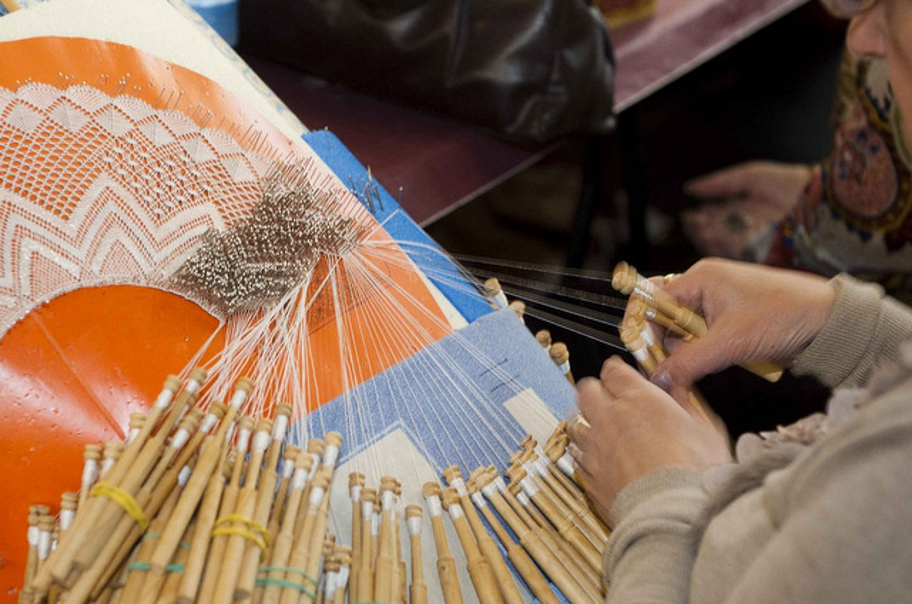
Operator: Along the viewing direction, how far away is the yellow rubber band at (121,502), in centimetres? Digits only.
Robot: 50.9
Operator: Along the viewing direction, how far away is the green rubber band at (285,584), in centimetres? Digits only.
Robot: 50.7
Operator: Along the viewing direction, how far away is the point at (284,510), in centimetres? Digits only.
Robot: 54.7
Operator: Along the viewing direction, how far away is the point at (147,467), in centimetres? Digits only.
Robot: 52.9
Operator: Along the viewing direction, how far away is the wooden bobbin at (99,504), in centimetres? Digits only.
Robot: 50.6
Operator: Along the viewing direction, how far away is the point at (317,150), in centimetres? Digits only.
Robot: 71.4
